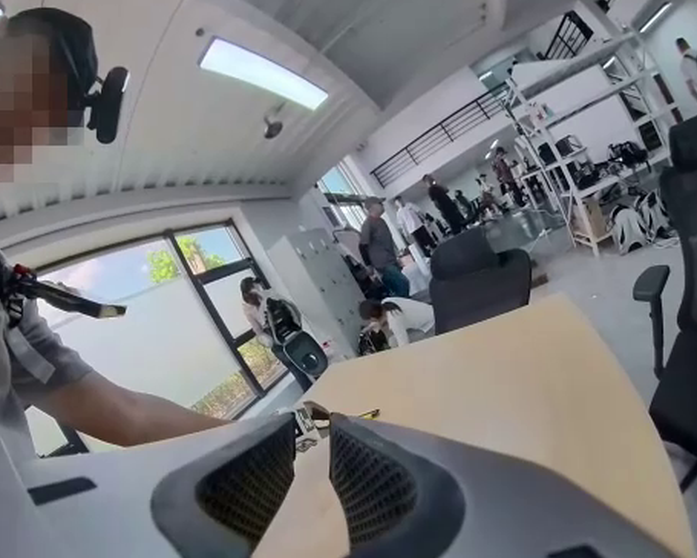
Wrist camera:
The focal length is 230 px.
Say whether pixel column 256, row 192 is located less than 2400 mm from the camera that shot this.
nope
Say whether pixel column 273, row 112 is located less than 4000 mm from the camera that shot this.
yep
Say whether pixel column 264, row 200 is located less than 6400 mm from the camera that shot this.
yep
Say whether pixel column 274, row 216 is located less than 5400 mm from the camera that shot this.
yep
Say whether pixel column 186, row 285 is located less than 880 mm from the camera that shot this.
nope
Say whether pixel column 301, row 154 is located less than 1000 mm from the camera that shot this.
nope
